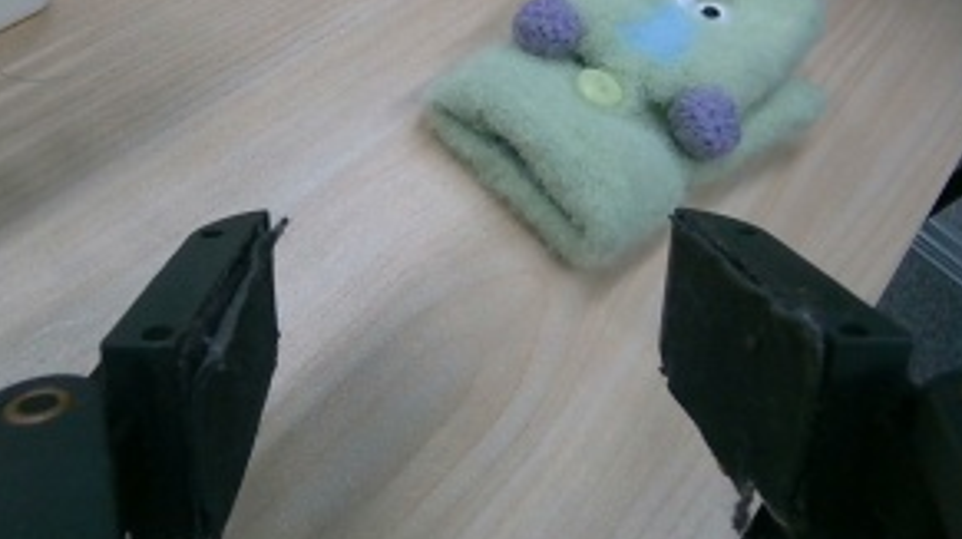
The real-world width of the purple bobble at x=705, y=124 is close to 0.015 m.
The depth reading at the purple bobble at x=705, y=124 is 0.160 m.
